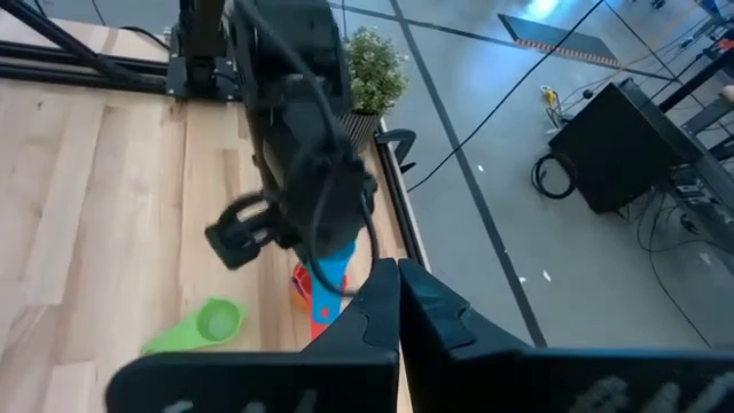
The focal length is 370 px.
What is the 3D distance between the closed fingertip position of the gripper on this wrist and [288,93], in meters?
0.198

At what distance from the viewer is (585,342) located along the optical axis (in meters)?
1.879

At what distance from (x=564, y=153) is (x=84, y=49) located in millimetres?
2789

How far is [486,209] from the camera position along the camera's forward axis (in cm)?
219.0

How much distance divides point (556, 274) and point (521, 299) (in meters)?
0.344

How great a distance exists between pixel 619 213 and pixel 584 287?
853 mm

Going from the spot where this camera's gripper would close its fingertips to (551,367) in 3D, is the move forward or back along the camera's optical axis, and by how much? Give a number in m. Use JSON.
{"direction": "back", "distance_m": 0.074}

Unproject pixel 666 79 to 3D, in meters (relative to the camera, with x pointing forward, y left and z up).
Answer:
(3.720, -3.062, 1.310)

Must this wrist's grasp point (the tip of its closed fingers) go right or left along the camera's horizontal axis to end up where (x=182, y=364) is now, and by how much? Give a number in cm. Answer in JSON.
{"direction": "left", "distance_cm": 2.7}

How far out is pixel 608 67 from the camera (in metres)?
4.081

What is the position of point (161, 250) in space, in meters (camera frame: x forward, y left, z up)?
(0.563, 0.310, -0.063)

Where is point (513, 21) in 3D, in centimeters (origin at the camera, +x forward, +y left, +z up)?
(395.6, -159.6, 201.6)

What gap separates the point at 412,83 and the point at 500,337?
2.789m

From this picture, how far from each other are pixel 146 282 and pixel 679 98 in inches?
135.35

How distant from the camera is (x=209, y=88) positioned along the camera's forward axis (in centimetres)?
74.2

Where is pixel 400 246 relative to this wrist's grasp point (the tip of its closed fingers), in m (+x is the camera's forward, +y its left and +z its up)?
(0.608, -0.059, -0.053)

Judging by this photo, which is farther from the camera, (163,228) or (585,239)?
(585,239)

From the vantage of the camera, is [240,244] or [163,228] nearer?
[240,244]

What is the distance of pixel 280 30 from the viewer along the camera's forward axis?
0.858 feet

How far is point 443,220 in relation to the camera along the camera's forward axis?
203.0 centimetres

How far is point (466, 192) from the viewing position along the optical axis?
2213 mm

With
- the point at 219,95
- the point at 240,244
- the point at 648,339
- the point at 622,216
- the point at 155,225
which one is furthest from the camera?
the point at 622,216

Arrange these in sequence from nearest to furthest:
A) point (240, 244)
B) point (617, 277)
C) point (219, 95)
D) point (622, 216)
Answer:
point (240, 244) → point (219, 95) → point (617, 277) → point (622, 216)

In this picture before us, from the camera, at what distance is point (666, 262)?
96.68 inches

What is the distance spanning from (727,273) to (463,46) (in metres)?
2.617

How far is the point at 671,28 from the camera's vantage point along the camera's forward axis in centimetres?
422.2

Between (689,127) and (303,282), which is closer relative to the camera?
(303,282)
